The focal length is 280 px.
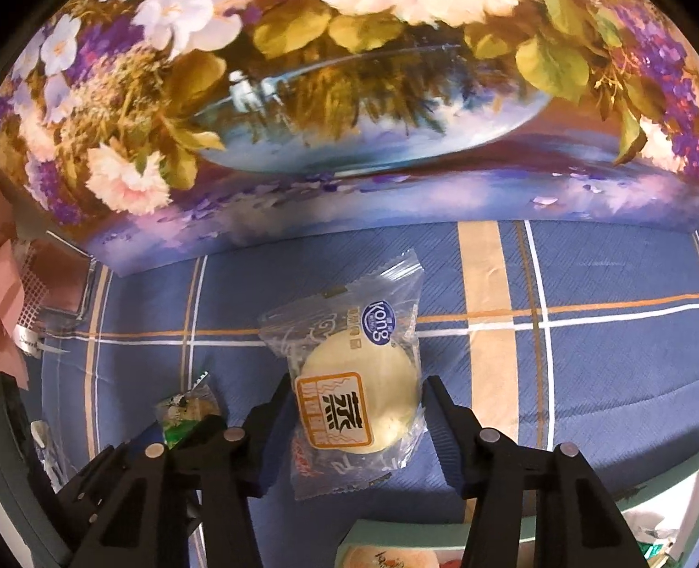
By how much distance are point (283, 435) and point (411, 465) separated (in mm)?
80

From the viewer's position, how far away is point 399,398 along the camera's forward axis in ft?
0.327

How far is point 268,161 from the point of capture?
13.3 cm

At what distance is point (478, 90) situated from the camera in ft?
0.288

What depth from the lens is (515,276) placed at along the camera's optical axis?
14.0cm

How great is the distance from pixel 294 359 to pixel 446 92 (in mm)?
128

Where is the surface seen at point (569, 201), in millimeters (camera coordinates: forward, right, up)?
(125, 131, 53)

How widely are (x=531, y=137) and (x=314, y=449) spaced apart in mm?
173

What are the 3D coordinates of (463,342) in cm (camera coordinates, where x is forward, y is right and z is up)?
(13.8, 6.0, -3.0)

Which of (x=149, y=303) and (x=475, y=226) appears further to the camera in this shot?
(x=149, y=303)

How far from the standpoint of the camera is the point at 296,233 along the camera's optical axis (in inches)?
7.27

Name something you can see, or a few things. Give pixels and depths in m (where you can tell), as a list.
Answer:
- clear-wrapped pale bun (360, 395)
- floral painted panel (353, 97): 0.101 m
- floral painting (353, 120): 0.111 m

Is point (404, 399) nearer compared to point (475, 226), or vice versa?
point (404, 399)

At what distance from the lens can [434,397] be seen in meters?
0.093

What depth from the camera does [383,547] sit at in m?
0.086

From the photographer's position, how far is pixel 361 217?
16.7 centimetres

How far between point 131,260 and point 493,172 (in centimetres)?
31.3

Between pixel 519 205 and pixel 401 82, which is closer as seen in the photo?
pixel 401 82
